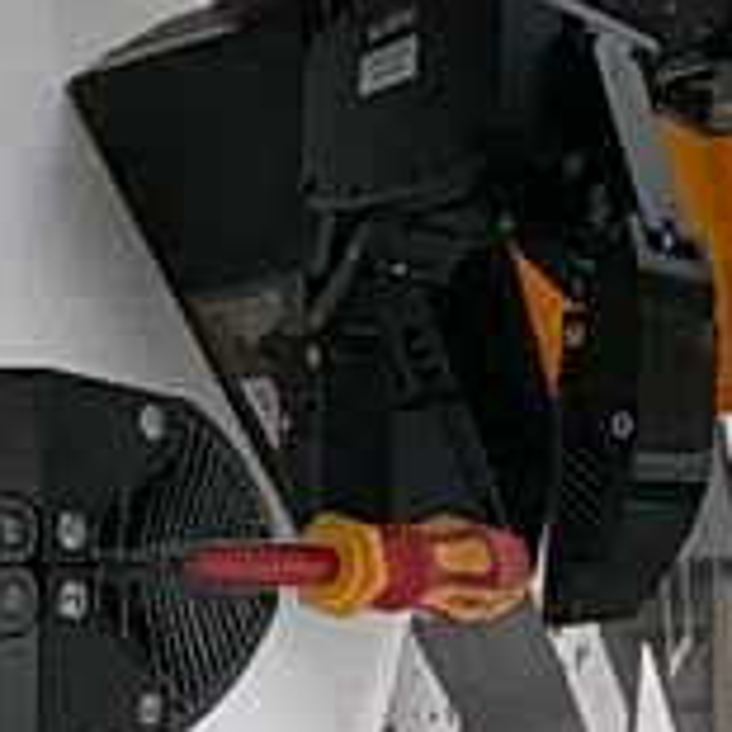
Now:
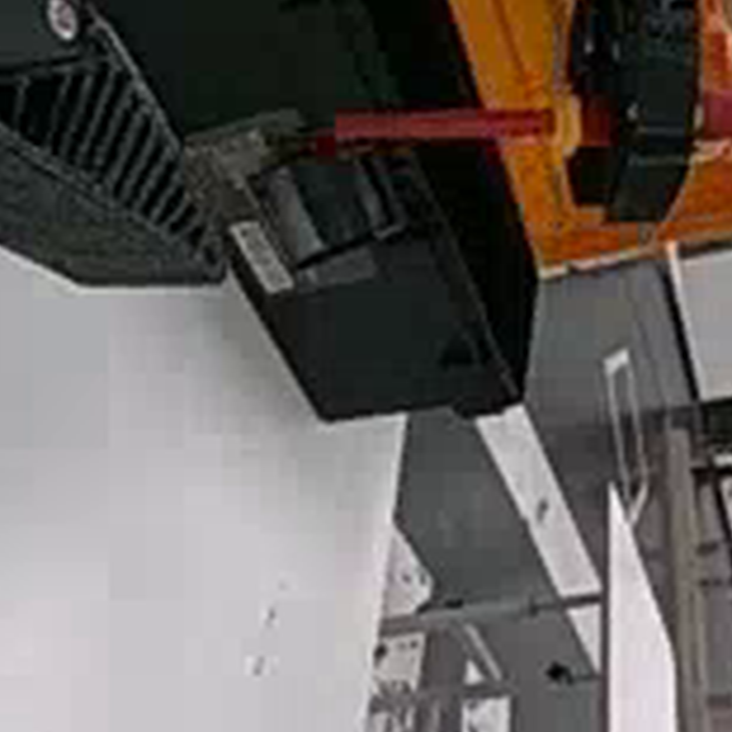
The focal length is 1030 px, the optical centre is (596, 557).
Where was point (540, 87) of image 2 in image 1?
hidden
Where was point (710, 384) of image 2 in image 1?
out of view
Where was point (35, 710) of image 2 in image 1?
out of view
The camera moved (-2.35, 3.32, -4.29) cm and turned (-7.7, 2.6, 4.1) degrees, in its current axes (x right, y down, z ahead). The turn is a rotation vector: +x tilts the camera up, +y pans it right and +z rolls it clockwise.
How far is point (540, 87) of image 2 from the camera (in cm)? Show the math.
In image 1: hidden, so can't triangulate
Depth ≈ 75.0 cm
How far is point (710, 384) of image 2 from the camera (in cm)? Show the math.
In image 1: out of view, so can't triangulate
Depth ≈ 1006.7 cm
